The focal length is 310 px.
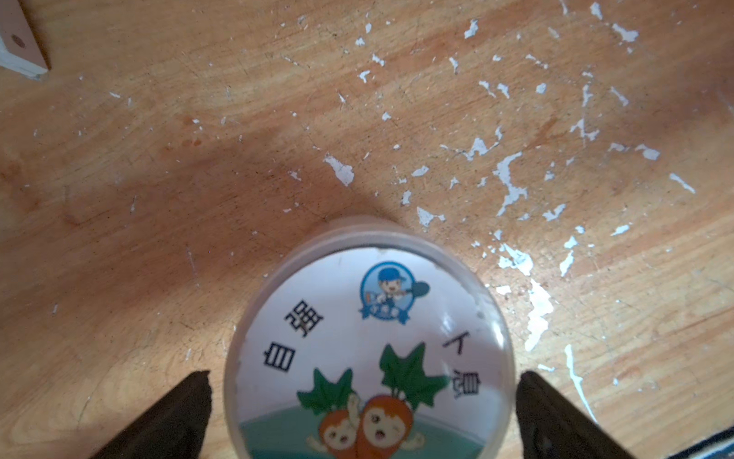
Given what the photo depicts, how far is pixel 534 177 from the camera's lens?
175 mm

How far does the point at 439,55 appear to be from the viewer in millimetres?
163

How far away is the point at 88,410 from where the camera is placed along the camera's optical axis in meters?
0.167

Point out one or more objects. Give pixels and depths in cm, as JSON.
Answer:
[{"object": "wooden floor", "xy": [343, 87], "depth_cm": 16.1}]

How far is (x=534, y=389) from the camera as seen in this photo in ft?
0.295

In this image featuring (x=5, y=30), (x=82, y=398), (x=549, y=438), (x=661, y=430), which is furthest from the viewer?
(x=661, y=430)

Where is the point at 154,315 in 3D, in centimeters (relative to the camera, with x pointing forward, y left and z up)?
(16.5, 11.4, -4.3)

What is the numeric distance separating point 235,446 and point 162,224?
4.59 inches

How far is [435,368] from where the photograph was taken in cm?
8.9

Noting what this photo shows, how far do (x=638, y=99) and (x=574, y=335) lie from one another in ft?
0.433

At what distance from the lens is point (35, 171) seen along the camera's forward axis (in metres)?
0.151

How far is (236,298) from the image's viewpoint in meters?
0.167

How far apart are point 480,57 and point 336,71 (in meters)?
0.079

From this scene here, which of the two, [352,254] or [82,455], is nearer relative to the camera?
[352,254]

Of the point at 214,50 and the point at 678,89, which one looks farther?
the point at 678,89

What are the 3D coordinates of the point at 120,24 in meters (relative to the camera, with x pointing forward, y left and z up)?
(0.148, 0.126, 0.098)

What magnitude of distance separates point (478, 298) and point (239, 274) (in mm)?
127

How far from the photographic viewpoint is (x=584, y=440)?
7.1 cm
